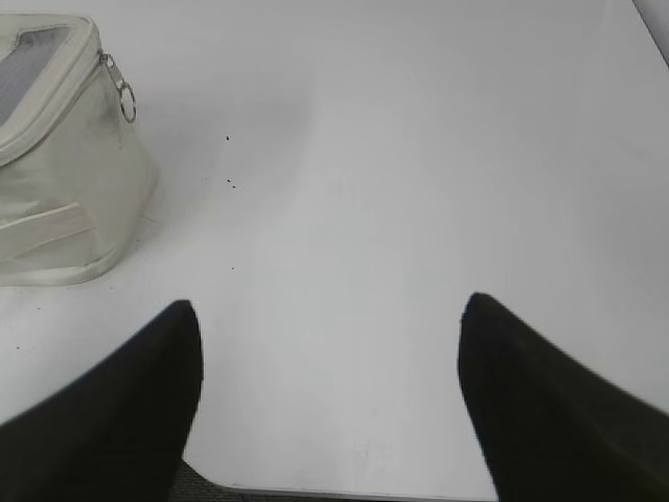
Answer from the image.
At what distance from the camera does pixel column 410, row 53 appear?
(a) 896 mm (b) 568 mm
Answer: (b) 568 mm
At what distance from the camera does the bag at column 63, row 178 appear?
(a) 326 mm (b) 1444 mm (c) 687 mm (d) 155 mm
Answer: (a) 326 mm
At what distance from the camera does pixel column 62, row 449 appear?
(a) 44 mm (b) 66 mm
Answer: (b) 66 mm
At what distance from the camera does pixel column 159, row 449 appear?
(a) 362 mm (b) 185 mm (c) 95 mm
Answer: (c) 95 mm
At what distance from the camera does pixel column 487, row 204 appear?
(a) 223 mm (b) 114 mm (c) 58 mm (d) 436 mm
Answer: (d) 436 mm
At what distance from the camera does pixel column 216, row 474 appear?
(a) 2622 mm (b) 645 mm (c) 320 mm (d) 1300 mm
Answer: (c) 320 mm
Of pixel column 127, row 98 and pixel column 93, row 457, which has the smaller depth?
(a) pixel column 93, row 457 (b) pixel column 127, row 98
Answer: (a) pixel column 93, row 457
